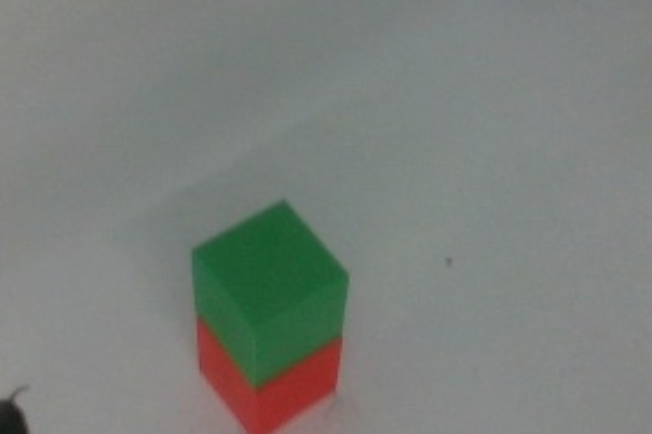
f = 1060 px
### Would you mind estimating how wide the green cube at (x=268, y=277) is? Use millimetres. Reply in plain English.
I'd estimate 63 mm.

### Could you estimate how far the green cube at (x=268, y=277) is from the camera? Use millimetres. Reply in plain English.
Roughly 452 mm.

